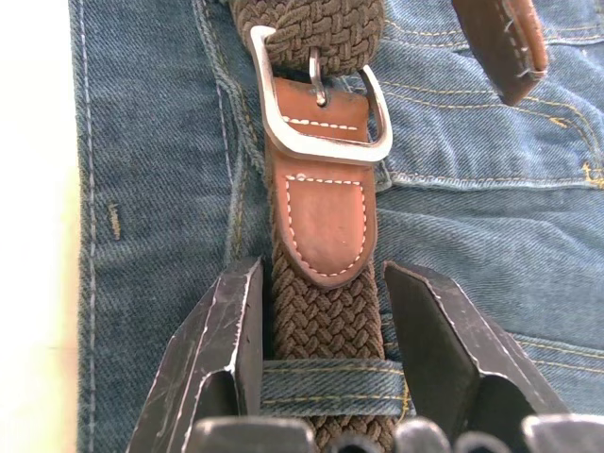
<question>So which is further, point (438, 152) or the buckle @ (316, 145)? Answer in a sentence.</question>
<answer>Checking point (438, 152) against the buckle @ (316, 145), the farther from the camera turns out to be point (438, 152).</answer>
